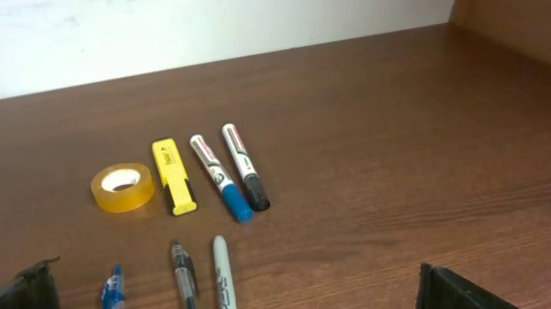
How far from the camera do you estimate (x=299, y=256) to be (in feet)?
0.98

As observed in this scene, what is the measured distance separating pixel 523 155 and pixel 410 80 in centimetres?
18.4

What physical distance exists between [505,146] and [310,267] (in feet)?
0.86

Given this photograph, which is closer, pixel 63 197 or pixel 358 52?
pixel 63 197

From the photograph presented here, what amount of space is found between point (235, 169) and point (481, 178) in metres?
0.24

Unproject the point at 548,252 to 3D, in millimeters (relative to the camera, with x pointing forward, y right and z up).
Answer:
(301, 205, -74)

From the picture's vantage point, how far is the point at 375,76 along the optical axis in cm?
54.9

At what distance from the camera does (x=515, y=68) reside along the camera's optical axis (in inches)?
21.96

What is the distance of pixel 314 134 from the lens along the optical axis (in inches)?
17.06

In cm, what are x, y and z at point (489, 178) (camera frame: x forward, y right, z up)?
(36.8, 20.0, -2.3)

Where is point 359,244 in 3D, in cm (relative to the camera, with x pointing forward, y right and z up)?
(30.7, 6.6, -7.2)

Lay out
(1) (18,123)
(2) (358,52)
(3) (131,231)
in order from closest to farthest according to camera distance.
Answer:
(3) (131,231) → (1) (18,123) → (2) (358,52)

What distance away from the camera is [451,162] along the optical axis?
0.39 meters

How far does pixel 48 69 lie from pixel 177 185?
0.35m

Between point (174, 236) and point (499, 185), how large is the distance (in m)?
0.30

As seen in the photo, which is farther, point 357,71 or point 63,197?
point 357,71

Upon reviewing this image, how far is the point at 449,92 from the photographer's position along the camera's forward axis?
0.51m

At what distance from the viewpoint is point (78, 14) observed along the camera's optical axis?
1.644 feet

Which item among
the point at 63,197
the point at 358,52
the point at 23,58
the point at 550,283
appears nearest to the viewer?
the point at 550,283

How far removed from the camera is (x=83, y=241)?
311 millimetres

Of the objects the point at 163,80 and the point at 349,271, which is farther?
the point at 163,80

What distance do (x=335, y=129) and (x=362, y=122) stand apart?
36 mm

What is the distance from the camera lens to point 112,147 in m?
0.42
